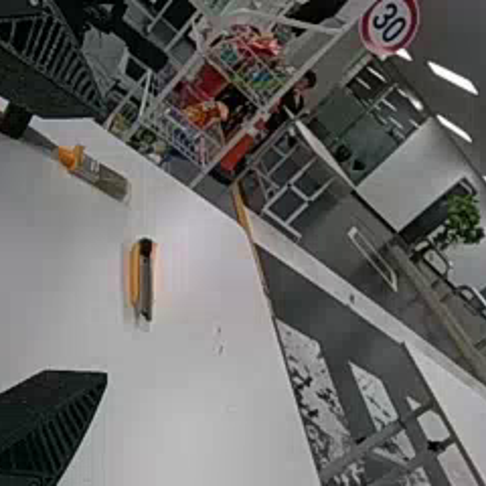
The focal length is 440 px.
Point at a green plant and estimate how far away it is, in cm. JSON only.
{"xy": [462, 229], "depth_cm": 714.5}
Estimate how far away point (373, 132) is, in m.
6.937
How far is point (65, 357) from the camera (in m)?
0.398
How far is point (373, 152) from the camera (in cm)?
700.1
